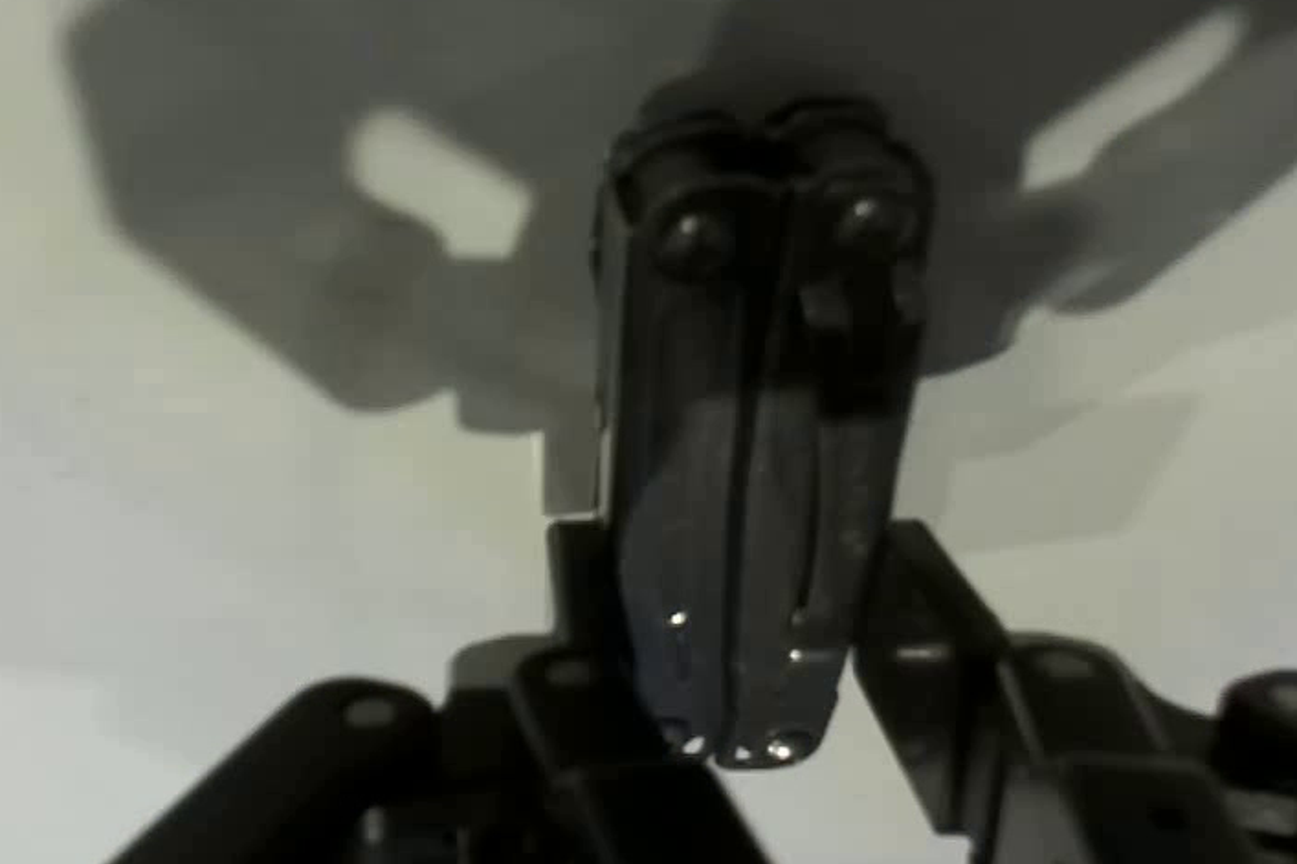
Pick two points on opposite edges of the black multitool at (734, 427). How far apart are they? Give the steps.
Physical size ~ 3.2 cm
Edge pixels: (602, 417), (904, 442)
Apparent size = sqrt((904 - 602)**2 + (442 - 417)**2) = 303 px
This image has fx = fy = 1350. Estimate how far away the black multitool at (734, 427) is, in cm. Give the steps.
Distance = focal length * physical size / apparent size = 1350 * 3.2 / 303 = 14.3 cm
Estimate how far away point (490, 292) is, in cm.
15.4
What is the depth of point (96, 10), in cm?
12.0
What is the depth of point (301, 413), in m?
0.164
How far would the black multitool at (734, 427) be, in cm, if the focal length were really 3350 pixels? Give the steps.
Distance = focal length * physical size / apparent size = 3350 * 3.2 / 303 = 35.4 cm
